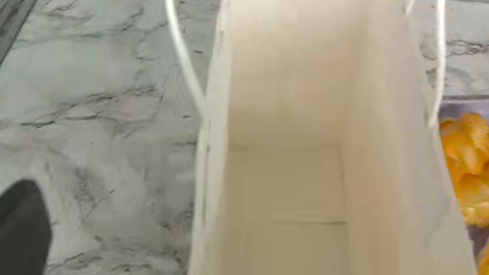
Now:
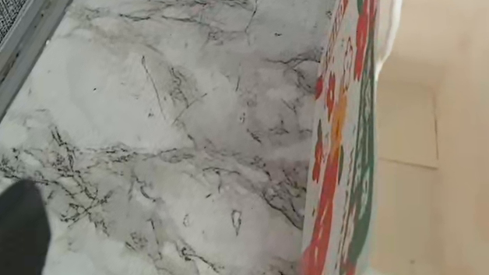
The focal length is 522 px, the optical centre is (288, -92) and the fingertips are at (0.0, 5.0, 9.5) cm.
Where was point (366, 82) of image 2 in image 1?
[208, 149]
